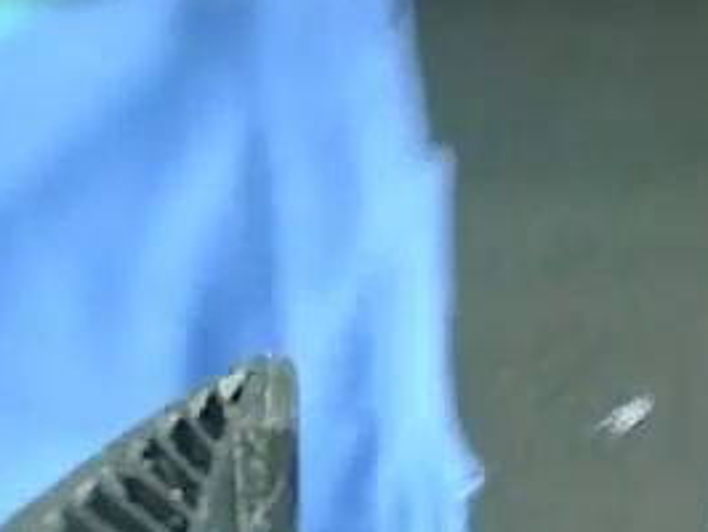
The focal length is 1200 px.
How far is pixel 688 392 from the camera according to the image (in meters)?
0.234

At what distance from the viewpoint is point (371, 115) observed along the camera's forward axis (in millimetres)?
210

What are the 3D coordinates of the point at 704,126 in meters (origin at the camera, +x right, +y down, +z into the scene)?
(0.073, -0.029, 0.247)

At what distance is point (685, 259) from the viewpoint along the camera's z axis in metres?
0.240

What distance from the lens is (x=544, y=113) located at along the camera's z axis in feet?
0.777

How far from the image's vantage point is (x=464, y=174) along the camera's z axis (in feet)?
0.754

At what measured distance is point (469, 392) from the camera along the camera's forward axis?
8.76 inches

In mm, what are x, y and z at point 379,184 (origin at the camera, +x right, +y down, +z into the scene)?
(4, -14, 208)

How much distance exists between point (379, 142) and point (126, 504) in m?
0.115

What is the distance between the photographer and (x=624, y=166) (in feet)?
0.786

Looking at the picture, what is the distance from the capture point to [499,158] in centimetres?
23.2

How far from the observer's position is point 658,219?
0.240 m

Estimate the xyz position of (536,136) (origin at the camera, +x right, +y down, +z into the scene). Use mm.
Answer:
(36, -26, 235)
